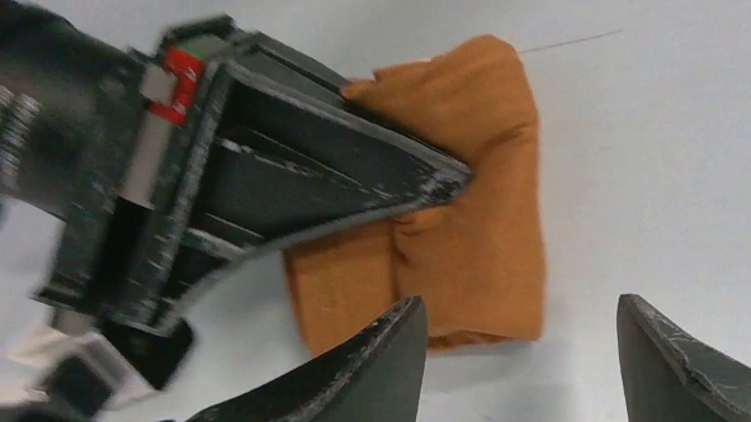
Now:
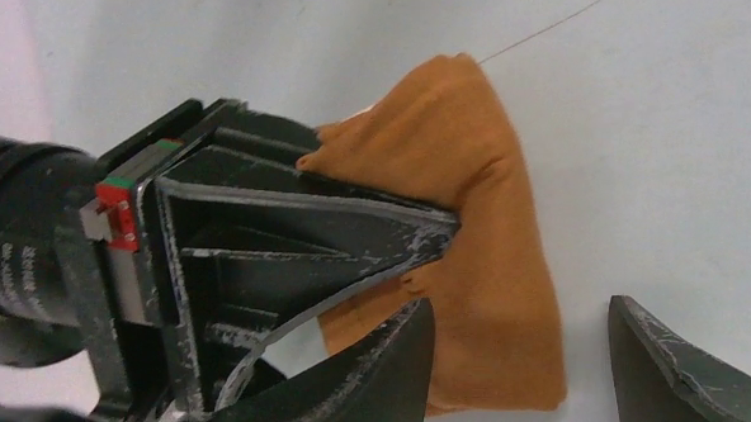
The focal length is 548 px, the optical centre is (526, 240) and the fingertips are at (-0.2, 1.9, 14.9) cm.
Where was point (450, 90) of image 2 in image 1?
[501, 61]
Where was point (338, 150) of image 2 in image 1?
[394, 84]
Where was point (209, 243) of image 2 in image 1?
[241, 140]
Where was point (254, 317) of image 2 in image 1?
[234, 231]
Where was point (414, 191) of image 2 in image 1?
[443, 139]
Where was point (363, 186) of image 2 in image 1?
[398, 125]
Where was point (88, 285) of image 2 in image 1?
[111, 145]
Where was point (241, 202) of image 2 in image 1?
[298, 105]
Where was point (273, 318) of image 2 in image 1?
[254, 237]
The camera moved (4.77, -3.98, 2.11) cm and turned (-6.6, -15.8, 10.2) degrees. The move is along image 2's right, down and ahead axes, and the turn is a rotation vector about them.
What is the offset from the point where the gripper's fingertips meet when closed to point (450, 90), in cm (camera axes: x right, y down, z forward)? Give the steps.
Match in image 1: (501, 61)
Lens distortion: small
Without the rotation = (501, 61) rotated by (6.6, 15.8, -10.2) degrees = (616, -22)
Disparity in x = 616 - 450 = 166 px
Pixels from centre = 616 - 526 = 90 px
Depth = (focal length * move right - pixels from centre * move ahead) / disparity = (548 * 4.77 - 90 * 2.11) / 166 = (2613.96 - 189.9) / 166 = 2424.06 / 166 = 14.6 cm
Right of the camera = (x - centre x) * depth / focal length = (450 - 526) * 14.6 / 548 = -2.0 cm
Down from the camera = (y - centre y) * depth / focal length = (90 - 240) * 14.6 / 548 = -4.0 cm
Offset = (right, down, depth) - fingertips = (-2.0, -4.0, 14.6) - (-0.2, 1.9, 14.9) = (-1.8, -5.9, -0.3) cm
Between the fingers? no
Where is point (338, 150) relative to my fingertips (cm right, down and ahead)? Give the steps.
Match in image 1: (394, 84)
Lens distortion: small
Without the rotation = (394, 84) rotated by (6.6, 15.8, -10.2) degrees = (514, 33)
Disparity in x = 514 - 338 = 176 px
Pixels from centre = 514 - 526 = -12 px
Depth = (focal length * move right - pixels from centre * move ahead) / disparity = (548 * 4.77 - (-12) * 2.11) / 176 = (2613.96 - (-25.32)) / 176 = 2639.28 / 176 = 15.0 cm
Right of the camera = (x - centre x) * depth / focal length = (338 - 526) * 15.0 / 548 = -5.1 cm
Down from the camera = (y - centre y) * depth / focal length = (150 - 240) * 15.0 / 548 = -2.5 cm
Offset = (right, down, depth) - fingertips = (-5.1, -2.5, 15.0) - (-0.2, 1.9, 14.9) = (-4.9, -4.4, 0.1) cm
Between the fingers? no
